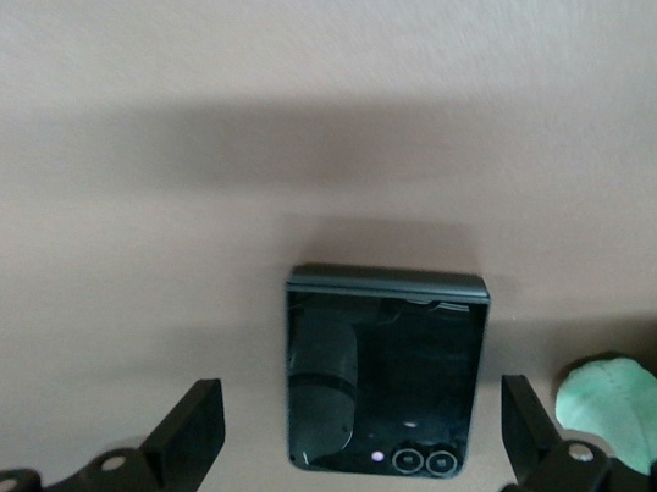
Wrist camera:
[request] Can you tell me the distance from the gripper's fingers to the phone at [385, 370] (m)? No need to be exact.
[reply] About 0.01 metres straight-line.
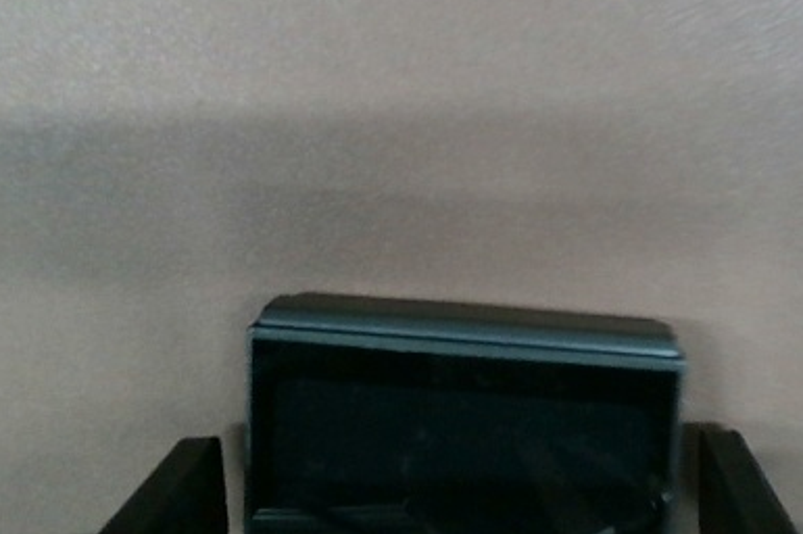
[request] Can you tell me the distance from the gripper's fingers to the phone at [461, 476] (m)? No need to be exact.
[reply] About 0.03 metres straight-line.
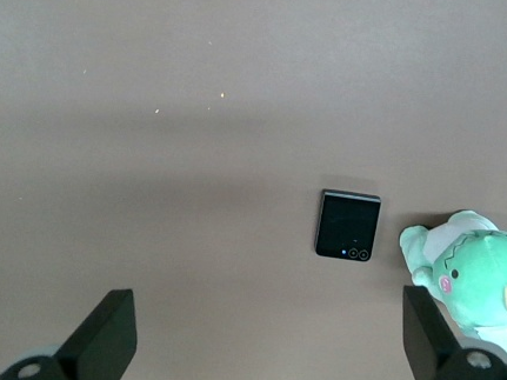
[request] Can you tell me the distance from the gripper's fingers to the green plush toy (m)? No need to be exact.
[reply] About 0.31 metres straight-line.
